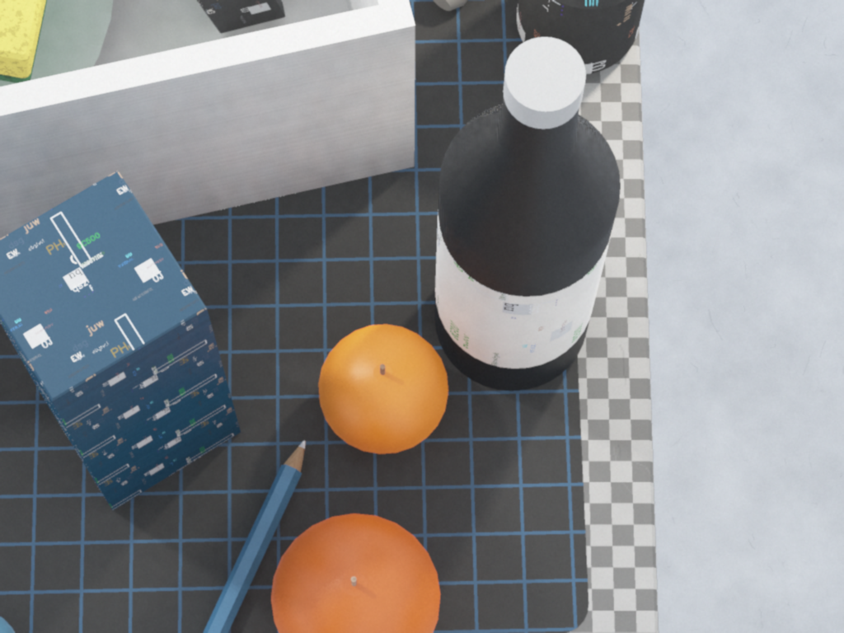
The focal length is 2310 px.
Prompt: Estimate how far from the lens the bottle at 524,225 is.
[A] 63.5 cm [B] 93.7 cm [C] 138.3 cm
Response: [B]

Prompt: Give me the range from the camera to the point at 654,133.
[A] 370.7 cm [B] 692.6 cm [C] 106.2 cm [D] 198.4 cm
Response: [D]

Prompt: Tell me the distance from the camera to the box at 114,339.
[A] 27.9 cm [B] 93.3 cm [C] 15.2 cm [D] 51.0 cm
Response: [B]

Prompt: Which one is less deep in the scene, the point at 787,122 or the point at 608,213?
[A] the point at 608,213 [B] the point at 787,122
Response: [A]

Prompt: What's the range from the camera to the point at 419,590?
[A] 66.0 cm [B] 104.3 cm
Response: [B]

Prompt: Depth of the point at 451,514 from the viewer?
[A] 111.6 cm [B] 202.6 cm
Response: [A]

Prompt: quick q: the point at 607,39 under 50 cm from the cam?
[A] Yes [B] No
Response: [B]

Prompt: Give the depth of the point at 255,124 relative to the camera.
[A] 54.0 cm [B] 107.0 cm
Response: [B]

